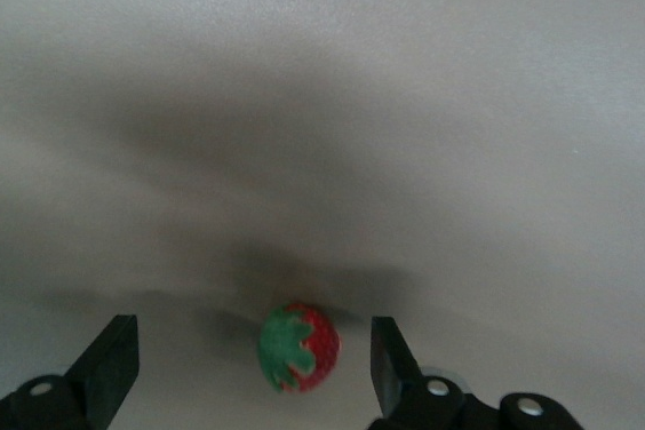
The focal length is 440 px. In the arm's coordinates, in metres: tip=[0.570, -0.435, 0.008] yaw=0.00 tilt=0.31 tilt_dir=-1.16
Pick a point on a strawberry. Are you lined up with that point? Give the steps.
Strawberry: pixel (297, 341)
Going straight down, the gripper lands at: (254, 330)
Gap right in the picture ≈ 0.014 m
Gap up in the picture ≈ 0.004 m
Picture right, in the arm's axes = (cos(yaw), sin(yaw)) = (cos(0.00), sin(0.00)) = (1.000, 0.000)
Picture up, in the arm's axes = (-sin(yaw), cos(yaw)) = (0.000, 1.000)
Move = gap right * picture right + gap up * picture up = 0.014 * (1.000, 0.000) + 0.004 * (0.000, 1.000) = (0.014, 0.004) m
Target = tip + move = (0.570, -0.435) + (0.014, 0.004) = (0.584, -0.431) m
Length of the move = sqrt(0.014^2 + 0.004^2) = 0.015 m
Lined up (within 0.02 m)? 0.015 < 0.02, so yes
